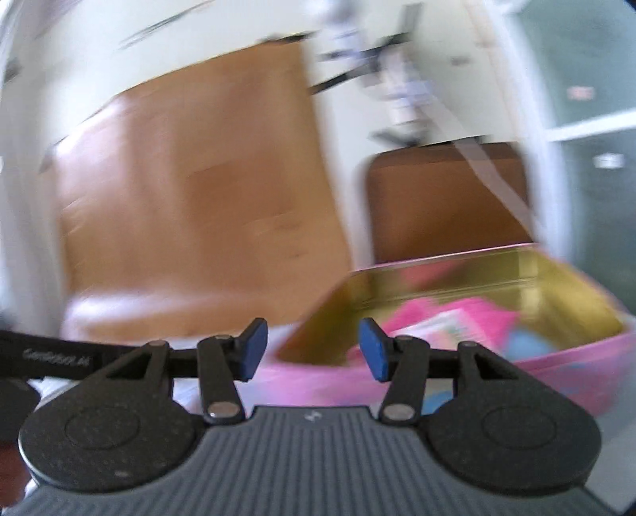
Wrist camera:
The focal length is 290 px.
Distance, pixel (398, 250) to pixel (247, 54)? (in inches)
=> 18.9 in or so.
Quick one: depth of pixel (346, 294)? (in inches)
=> The camera is 16.8 in from pixel (346, 294).
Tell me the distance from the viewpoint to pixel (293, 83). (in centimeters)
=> Looks like 47.6 cm.
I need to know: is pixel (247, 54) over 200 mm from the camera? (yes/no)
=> yes
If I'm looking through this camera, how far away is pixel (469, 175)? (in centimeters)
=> I'd say 46.5 cm.
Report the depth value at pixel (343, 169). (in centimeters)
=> 50.8 cm.
